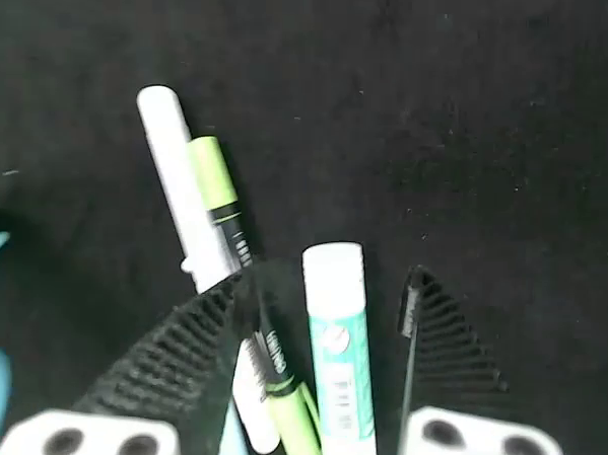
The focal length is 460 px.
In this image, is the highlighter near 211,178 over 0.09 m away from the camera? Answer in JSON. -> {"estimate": true}
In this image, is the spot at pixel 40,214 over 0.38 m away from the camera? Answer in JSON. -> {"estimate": false}
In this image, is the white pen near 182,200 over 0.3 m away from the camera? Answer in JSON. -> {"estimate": false}
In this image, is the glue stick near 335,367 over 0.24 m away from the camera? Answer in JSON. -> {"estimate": false}
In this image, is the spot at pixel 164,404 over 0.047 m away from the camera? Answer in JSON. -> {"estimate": true}
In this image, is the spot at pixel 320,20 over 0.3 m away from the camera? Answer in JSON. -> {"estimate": false}
